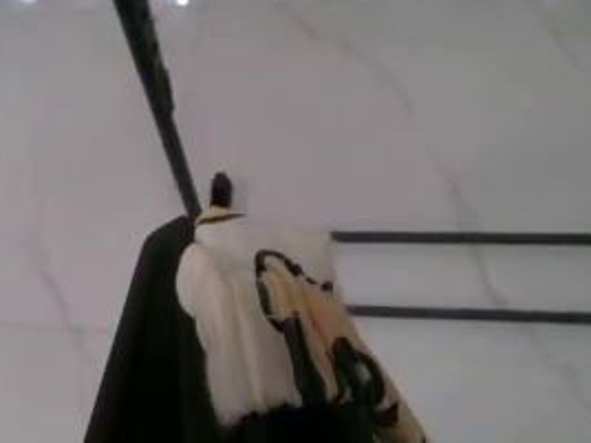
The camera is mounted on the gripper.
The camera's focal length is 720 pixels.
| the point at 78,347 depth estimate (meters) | 1.2 |
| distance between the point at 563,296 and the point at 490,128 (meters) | 0.3 |
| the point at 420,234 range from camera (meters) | 1.3 |
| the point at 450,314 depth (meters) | 1.3 |
